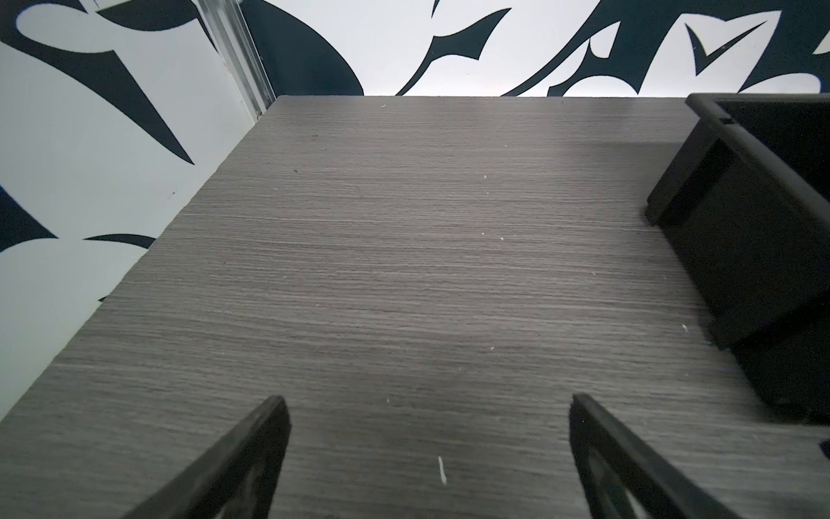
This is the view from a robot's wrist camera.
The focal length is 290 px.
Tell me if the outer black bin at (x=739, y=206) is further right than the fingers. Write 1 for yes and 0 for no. 1
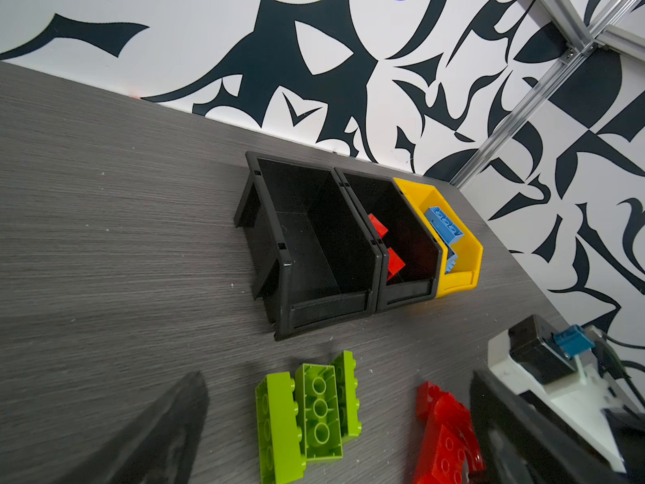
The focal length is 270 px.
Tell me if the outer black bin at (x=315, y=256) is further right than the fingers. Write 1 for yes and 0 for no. 0
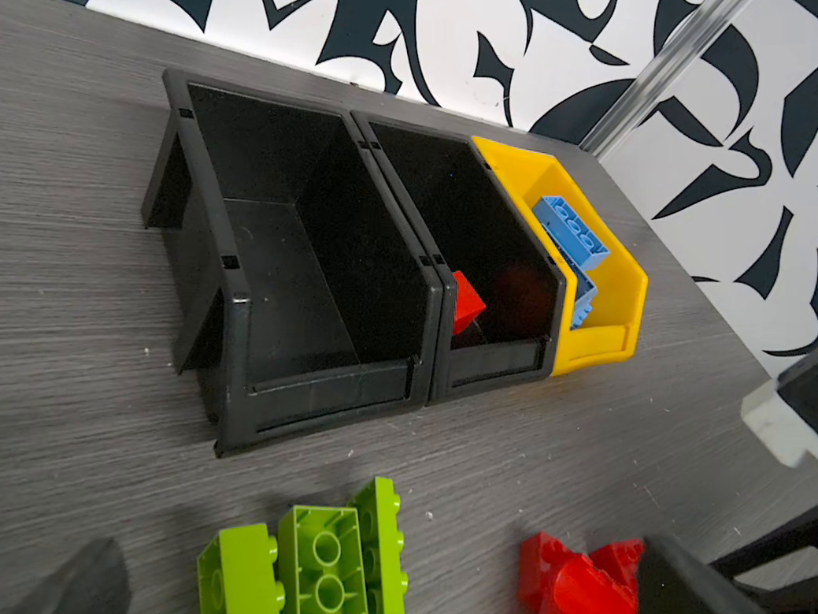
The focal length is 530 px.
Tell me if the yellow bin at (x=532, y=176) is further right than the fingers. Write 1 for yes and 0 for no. 1
